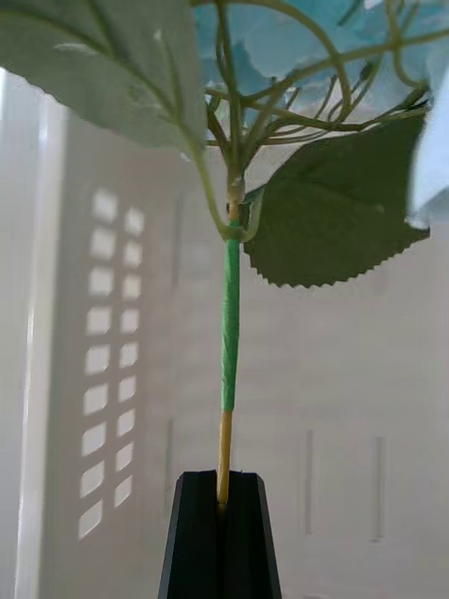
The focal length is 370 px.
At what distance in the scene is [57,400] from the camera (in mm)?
207

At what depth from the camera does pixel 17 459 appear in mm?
323

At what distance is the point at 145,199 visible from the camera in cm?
29.4

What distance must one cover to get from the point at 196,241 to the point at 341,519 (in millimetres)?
233

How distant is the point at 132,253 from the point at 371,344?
190mm

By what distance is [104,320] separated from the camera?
0.247 meters

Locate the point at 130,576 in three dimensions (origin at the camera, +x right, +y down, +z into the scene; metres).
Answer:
(-0.065, 0.194, 0.255)

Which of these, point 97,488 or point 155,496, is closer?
point 97,488

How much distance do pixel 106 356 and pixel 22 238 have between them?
0.548 feet

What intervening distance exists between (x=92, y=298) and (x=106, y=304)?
0.016 meters

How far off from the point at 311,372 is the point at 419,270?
0.107 meters

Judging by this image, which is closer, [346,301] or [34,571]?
[34,571]

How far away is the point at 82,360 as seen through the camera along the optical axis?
0.742 feet

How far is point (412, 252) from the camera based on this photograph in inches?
10.33

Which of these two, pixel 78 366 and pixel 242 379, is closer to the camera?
pixel 78 366

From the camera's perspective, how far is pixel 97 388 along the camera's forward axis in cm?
24.1

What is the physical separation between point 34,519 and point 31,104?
348 mm

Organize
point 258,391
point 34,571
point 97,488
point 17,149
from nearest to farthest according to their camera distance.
point 34,571, point 97,488, point 258,391, point 17,149

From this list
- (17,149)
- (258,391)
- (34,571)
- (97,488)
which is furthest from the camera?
(17,149)

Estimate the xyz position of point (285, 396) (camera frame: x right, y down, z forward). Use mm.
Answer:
(47, 72, 274)

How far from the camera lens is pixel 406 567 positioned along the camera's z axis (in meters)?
0.246

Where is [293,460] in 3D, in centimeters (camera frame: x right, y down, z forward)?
(5.2, 11.8, 27.0)

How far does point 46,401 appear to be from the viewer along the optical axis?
20.1cm
